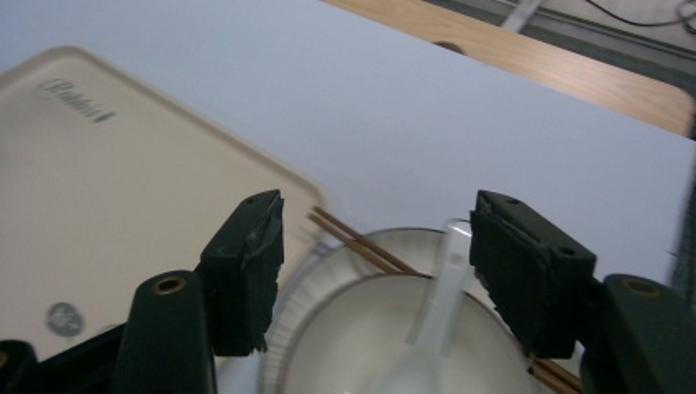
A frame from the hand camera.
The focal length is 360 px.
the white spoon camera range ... 0.178 m
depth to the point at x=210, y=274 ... 0.069 m
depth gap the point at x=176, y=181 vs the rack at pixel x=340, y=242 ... Not in view
